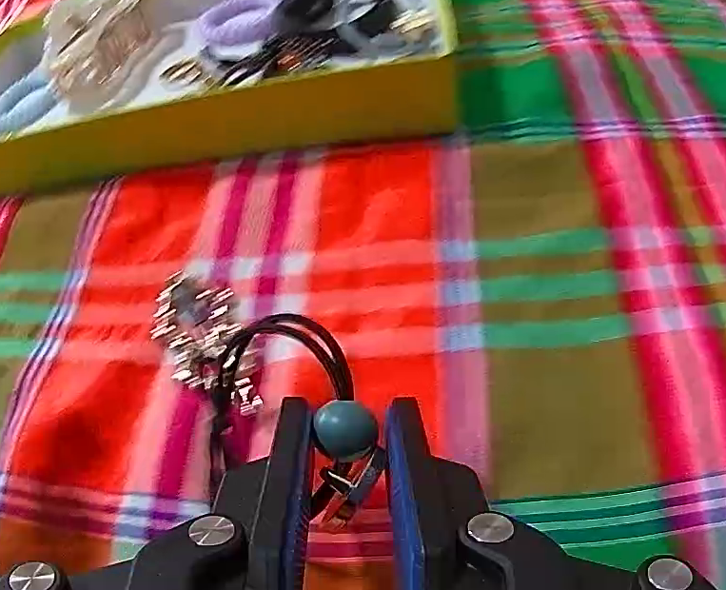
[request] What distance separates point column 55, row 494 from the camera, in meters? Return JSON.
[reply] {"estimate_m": 0.145}
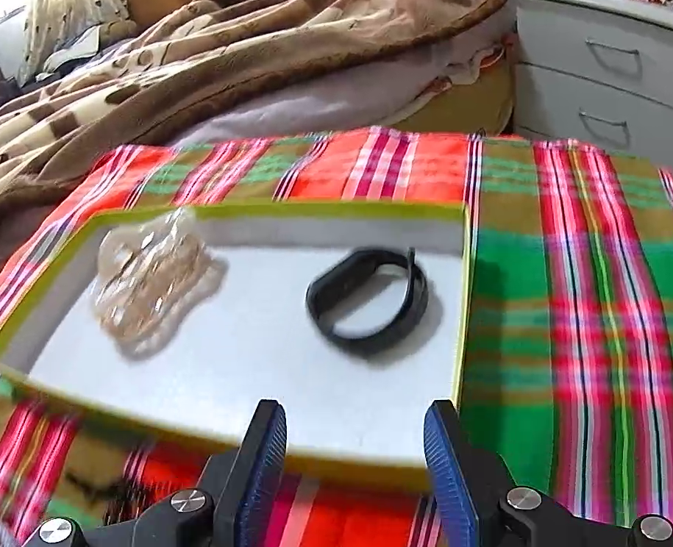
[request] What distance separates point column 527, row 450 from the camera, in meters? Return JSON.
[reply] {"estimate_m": 0.167}
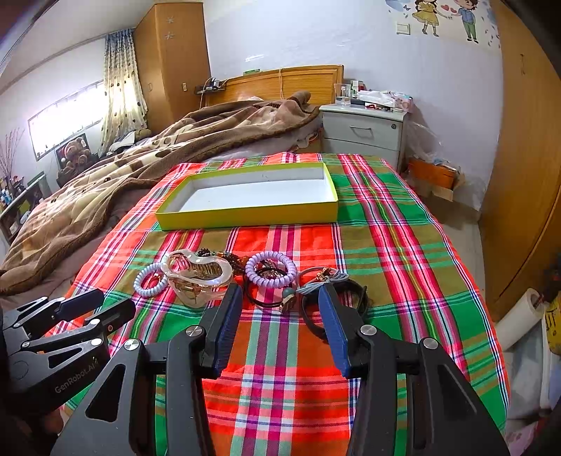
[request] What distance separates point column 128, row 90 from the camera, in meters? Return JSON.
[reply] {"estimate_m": 1.642}
